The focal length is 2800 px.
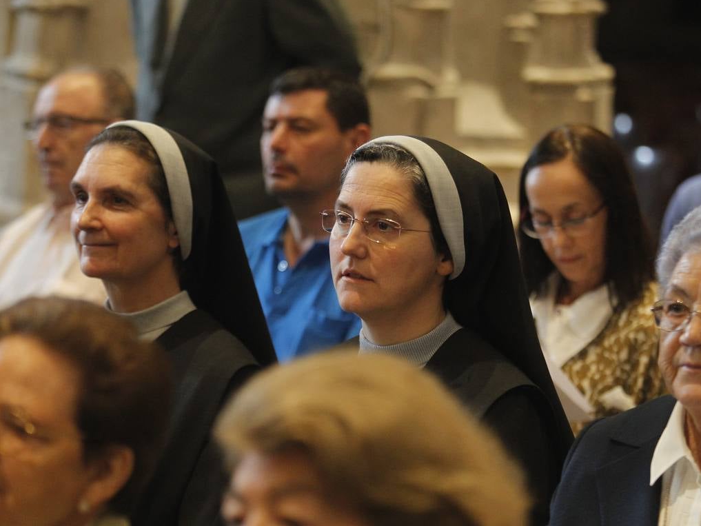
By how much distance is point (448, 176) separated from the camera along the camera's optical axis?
6.33m

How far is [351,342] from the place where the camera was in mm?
6753

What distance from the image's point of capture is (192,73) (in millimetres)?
11033

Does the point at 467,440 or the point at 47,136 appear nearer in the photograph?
the point at 467,440

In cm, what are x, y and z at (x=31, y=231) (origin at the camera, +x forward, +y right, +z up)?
(1036, -118, 12)

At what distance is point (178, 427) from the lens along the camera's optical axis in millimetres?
6120

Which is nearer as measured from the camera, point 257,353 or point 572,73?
point 257,353

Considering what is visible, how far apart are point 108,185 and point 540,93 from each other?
5558mm

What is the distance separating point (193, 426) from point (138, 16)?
5.35 meters

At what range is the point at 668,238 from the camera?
5.90 meters

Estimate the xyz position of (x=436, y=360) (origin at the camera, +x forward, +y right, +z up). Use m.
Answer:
(6.26, 0.19, -0.22)

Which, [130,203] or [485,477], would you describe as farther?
[130,203]

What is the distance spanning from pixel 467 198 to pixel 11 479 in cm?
225

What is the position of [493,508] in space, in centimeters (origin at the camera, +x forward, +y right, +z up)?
(346, 18, -30)

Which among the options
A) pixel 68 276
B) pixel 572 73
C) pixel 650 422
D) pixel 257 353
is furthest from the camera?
pixel 572 73

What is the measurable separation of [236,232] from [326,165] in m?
2.45

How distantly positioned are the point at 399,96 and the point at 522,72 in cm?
77

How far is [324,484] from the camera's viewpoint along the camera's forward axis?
3.38m

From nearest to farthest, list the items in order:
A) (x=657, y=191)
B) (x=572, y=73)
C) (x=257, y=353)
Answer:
(x=257, y=353)
(x=572, y=73)
(x=657, y=191)

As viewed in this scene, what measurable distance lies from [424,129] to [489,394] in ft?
19.9

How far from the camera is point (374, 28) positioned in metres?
12.1

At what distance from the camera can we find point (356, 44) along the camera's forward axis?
11426mm

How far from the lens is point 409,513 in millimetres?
3393
